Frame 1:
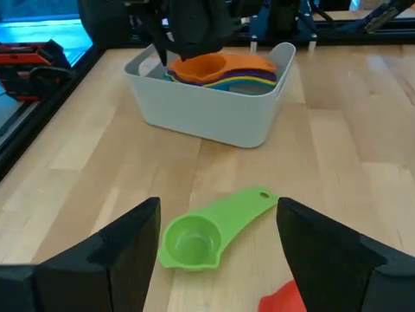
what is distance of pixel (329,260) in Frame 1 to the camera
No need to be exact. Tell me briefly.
Estimated at 7 cm.
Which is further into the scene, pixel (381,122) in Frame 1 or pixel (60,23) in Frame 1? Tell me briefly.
pixel (60,23) in Frame 1
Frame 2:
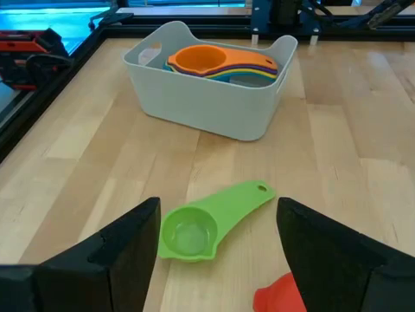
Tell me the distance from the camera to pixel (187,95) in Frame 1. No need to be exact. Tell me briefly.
Roughly 32 cm.
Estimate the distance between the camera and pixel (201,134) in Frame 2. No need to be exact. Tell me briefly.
Around 36 cm.
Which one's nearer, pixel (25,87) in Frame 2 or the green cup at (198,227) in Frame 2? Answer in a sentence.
It looks like the green cup at (198,227) in Frame 2 is nearer.
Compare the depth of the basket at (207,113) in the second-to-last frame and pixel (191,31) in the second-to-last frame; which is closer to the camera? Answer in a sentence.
That's pixel (191,31) in the second-to-last frame.
